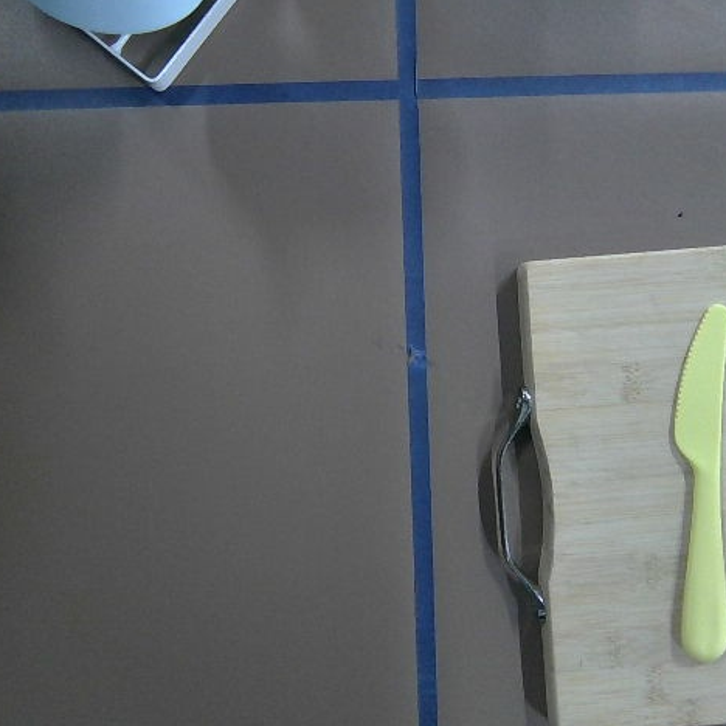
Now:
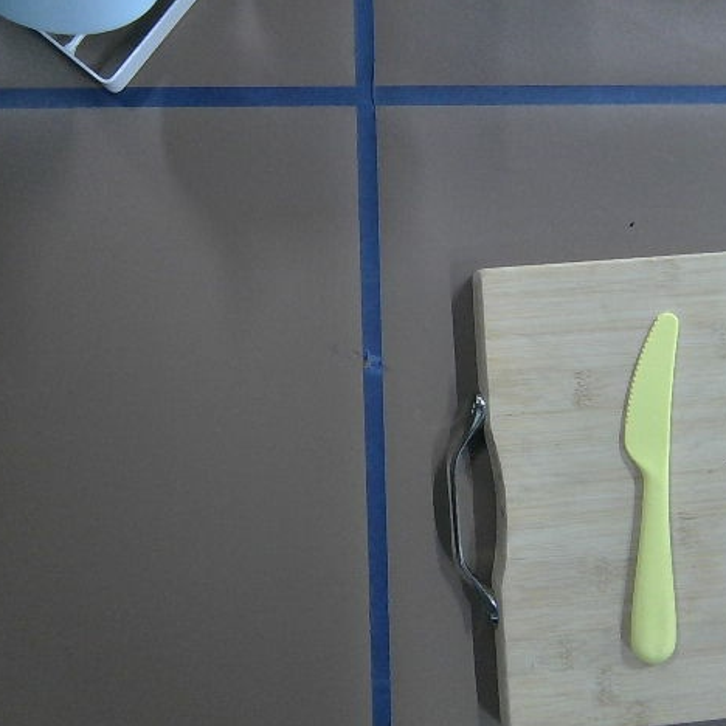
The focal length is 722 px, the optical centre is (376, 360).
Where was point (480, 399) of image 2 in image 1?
[525, 393]
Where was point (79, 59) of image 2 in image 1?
[125, 59]
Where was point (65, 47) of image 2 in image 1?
[112, 47]
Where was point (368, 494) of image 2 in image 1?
[413, 489]
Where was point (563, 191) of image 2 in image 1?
[610, 182]
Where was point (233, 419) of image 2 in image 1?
[278, 414]
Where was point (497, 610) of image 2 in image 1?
[544, 606]
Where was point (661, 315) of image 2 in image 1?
[712, 307]
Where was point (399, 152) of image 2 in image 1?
[442, 145]
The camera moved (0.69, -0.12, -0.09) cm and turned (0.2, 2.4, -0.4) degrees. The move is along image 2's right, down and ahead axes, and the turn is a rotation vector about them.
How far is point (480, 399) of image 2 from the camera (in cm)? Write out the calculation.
Same point in image 1: (525, 393)
Lens distortion: small
Without the rotation = (525, 393) rotated by (-0.2, -2.4, 0.4) degrees = (494, 396)
Shift in x = 494 - 480 = 14 px
Pixels from centre = 494 - 376 = 118 px
Depth = (focal length * move right - pixels from centre * move ahead) / shift = (722 * 0.69 - 118 * (-0.09)) / 14 = (498.18 - (-10.62)) / 14 = 508.8 / 14 = 36.3 cm
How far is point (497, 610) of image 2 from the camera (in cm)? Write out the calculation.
Same point in image 1: (544, 606)
Lens distortion: small
Without the rotation = (544, 606) rotated by (-0.2, -2.4, 0.4) degrees = (511, 608)
Shift in x = 511 - 497 = 14 px
Pixels from centre = 511 - 376 = 135 px
Depth = (focal length * move right - pixels from centre * move ahead) / shift = (722 * 0.69 - 135 * (-0.09)) / 14 = (498.18 - (-12.15)) / 14 = 510.33 / 14 = 36.5 cm
